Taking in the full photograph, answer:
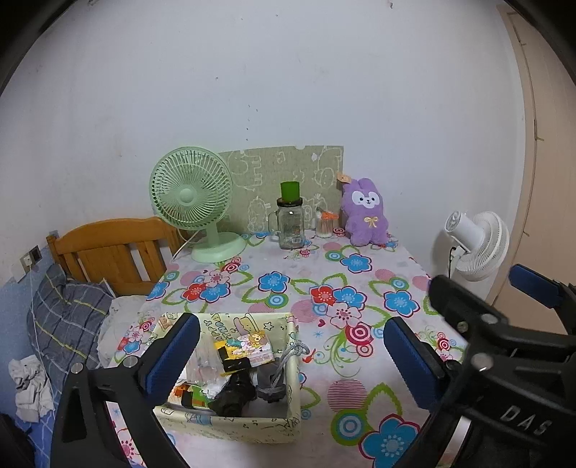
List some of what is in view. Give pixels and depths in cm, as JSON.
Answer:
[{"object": "flowery tabletop", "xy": [288, 259], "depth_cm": 60.2}, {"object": "pale yellow cloth box", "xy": [230, 425], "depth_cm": 15.4}, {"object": "purple plush bunny", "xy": [365, 212], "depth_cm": 62.5}]

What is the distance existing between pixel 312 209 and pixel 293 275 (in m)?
0.30

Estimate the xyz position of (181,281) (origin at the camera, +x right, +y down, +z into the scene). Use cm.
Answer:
(-28.5, 7.8, 53.0)

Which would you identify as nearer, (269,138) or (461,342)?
(461,342)

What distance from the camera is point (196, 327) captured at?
10.6cm

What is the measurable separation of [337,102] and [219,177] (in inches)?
17.39

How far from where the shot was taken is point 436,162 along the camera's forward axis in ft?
2.17

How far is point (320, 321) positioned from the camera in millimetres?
398

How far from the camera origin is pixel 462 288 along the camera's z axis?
0.263 ft

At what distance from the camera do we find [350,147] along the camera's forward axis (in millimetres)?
647

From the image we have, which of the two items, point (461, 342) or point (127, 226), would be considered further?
point (127, 226)

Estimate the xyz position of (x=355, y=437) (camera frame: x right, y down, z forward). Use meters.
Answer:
(0.084, 0.238, 0.200)

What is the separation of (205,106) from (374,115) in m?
0.55

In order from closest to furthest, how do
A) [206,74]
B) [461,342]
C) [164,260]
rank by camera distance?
[461,342] → [206,74] → [164,260]

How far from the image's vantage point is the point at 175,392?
23.4cm

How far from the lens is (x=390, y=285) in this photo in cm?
47.1

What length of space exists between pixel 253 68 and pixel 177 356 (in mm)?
747

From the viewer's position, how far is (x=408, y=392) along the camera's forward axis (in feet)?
0.80
